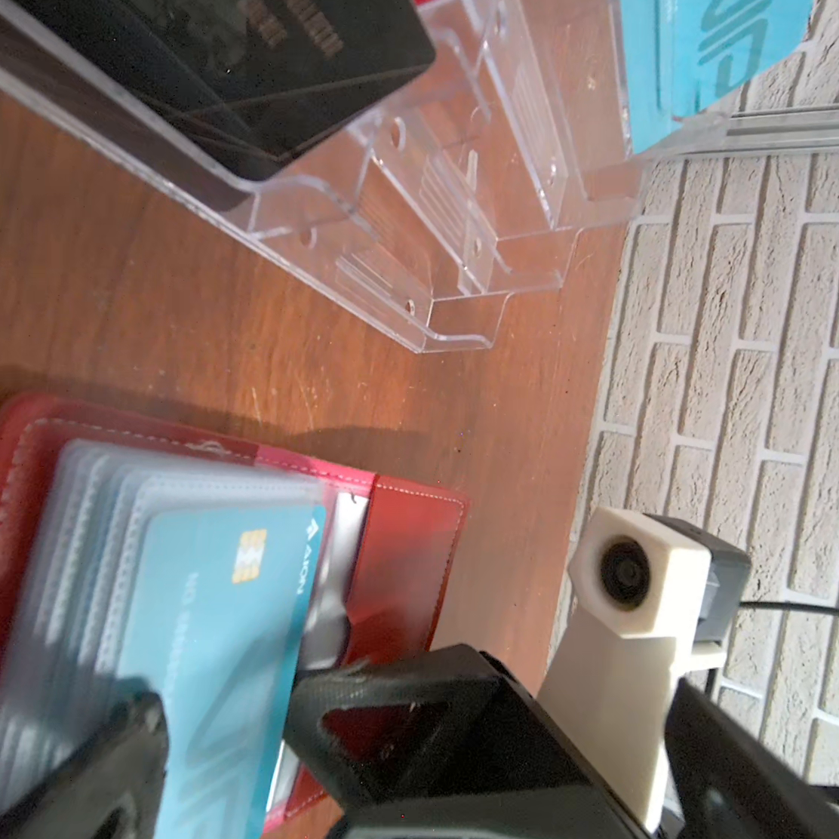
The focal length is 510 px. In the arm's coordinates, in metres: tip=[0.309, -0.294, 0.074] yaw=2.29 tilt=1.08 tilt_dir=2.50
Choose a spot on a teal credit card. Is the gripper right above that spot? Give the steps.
Teal credit card: at (216, 617)
Spot straight below the gripper: (240, 639)
Gap right in the picture ≈ -0.006 m
Gap up in the picture ≈ 0.010 m
Picture right, in the arm's axes = (cos(yaw), sin(yaw)) = (cos(2.29), sin(2.29)) = (-0.659, 0.752)
Picture up, in the arm's axes = (-sin(yaw), cos(yaw)) = (-0.752, -0.659)
Move = gap right × picture right + gap up × picture up = -0.006 × (-0.659, 0.752) + 0.010 × (-0.752, -0.659) = (-0.004, -0.011) m
Target = tip + move = (0.309, -0.294) + (-0.004, -0.011) = (0.305, -0.305) m
Distance to move = √((-0.004)² + (-0.011)²) = 0.012 m
Lined up (within 0.02 m)? 0.012 < 0.02, so yes
